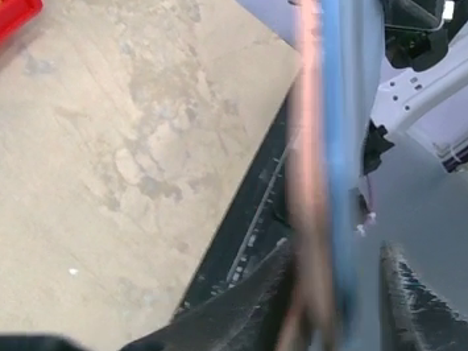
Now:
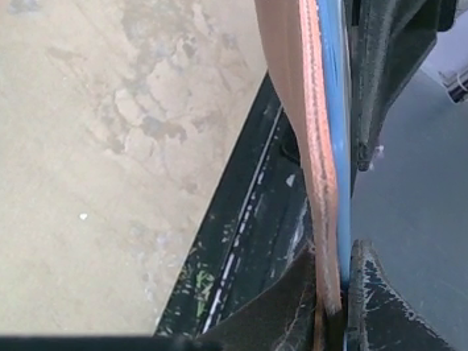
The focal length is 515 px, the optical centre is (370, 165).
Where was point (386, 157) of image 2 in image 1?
[379, 224]
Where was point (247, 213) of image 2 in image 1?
[236, 274]
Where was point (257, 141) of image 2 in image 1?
[251, 204]
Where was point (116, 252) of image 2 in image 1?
[102, 309]
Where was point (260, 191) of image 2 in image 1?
[250, 254]
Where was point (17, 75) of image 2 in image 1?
[24, 132]
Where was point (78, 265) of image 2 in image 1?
[62, 321]
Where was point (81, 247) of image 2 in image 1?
[67, 302]
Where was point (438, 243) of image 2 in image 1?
hidden
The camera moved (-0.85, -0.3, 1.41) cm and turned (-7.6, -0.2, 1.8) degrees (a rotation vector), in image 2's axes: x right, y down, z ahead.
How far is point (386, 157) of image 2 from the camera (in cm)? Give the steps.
Same point in image 1: (379, 224)
Lens distortion: small
With the camera's turn undone = (379, 224) rotated by (7.6, 0.2, -1.8) degrees = (382, 155)
Disparity in x = 382 - 386 = -4 px, too small to triangulate
Depth ≈ 75.3 cm
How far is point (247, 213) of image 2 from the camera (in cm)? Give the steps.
Same point in image 1: (236, 274)
Lens distortion: small
With the camera's turn undone = (236, 274) rotated by (7.6, 0.2, -1.8) degrees = (243, 208)
Disparity in y = 208 - 213 = -5 px, too small to triangulate
Depth ≈ 55.7 cm
